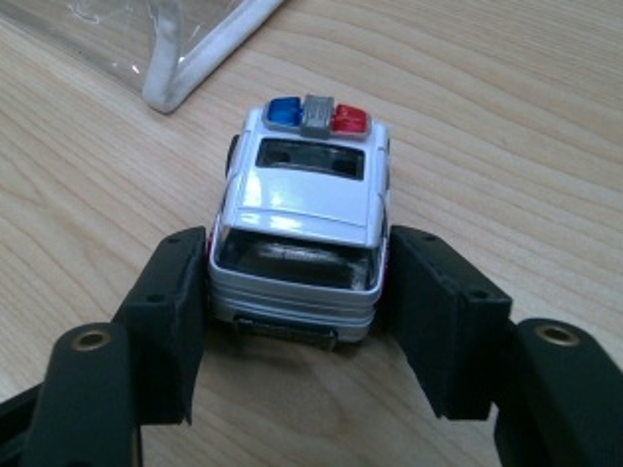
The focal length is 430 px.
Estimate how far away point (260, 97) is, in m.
0.151
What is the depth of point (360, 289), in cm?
7.9
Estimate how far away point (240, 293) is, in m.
0.083
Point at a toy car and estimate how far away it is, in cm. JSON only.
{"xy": [299, 234], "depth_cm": 7.9}
